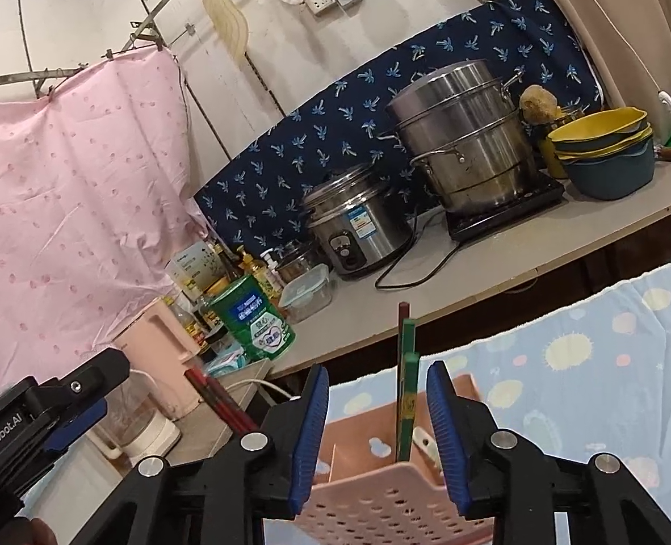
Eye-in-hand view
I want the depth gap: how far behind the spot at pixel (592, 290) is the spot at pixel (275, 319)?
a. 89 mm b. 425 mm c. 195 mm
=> c. 195 mm
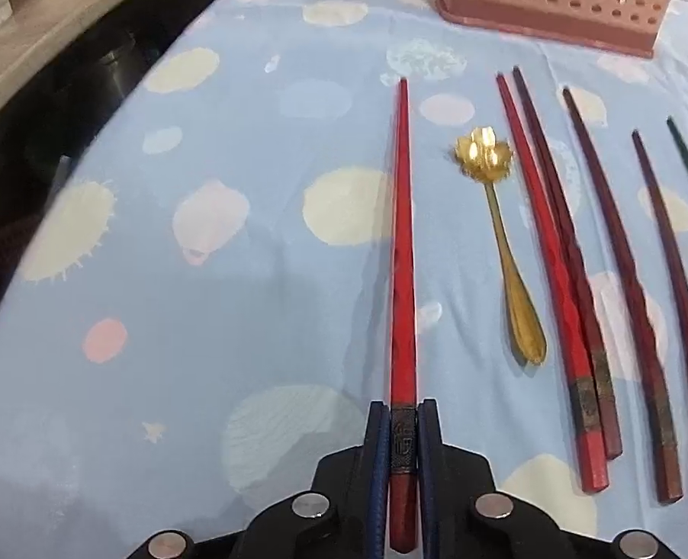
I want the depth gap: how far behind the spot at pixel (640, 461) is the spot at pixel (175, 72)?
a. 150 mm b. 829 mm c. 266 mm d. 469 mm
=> a. 150 mm
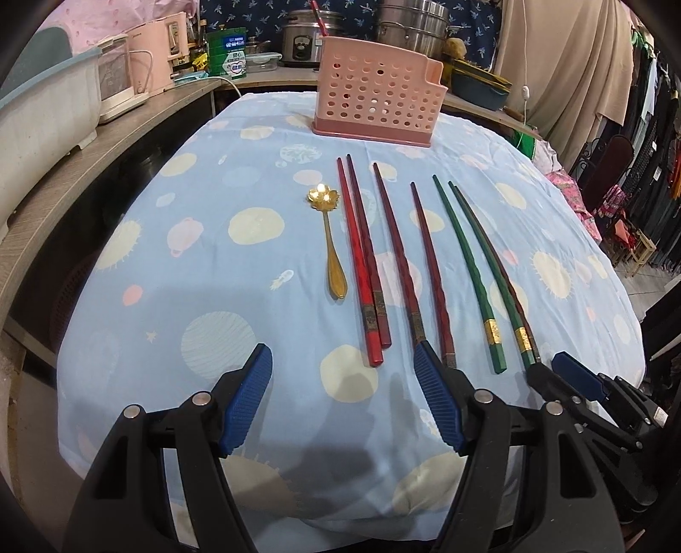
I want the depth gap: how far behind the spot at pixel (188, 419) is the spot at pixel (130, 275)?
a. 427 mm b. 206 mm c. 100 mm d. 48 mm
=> c. 100 mm
